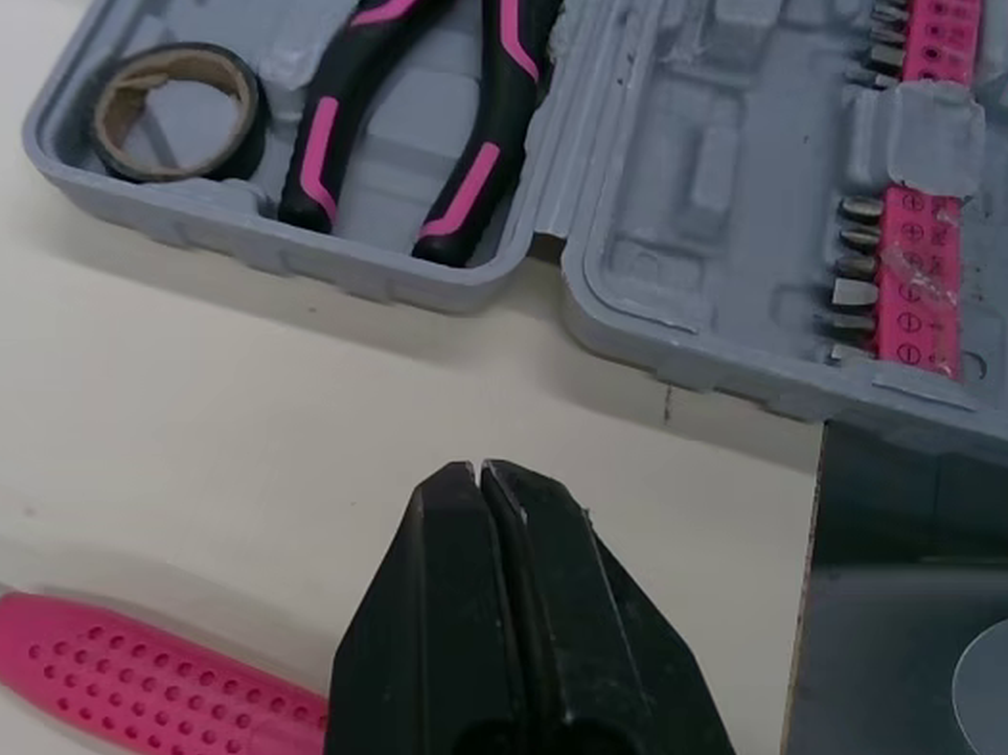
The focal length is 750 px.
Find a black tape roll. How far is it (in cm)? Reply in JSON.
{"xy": [206, 64], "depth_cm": 18.2}
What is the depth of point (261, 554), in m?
0.158
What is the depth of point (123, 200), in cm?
16.8
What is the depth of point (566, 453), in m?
0.167
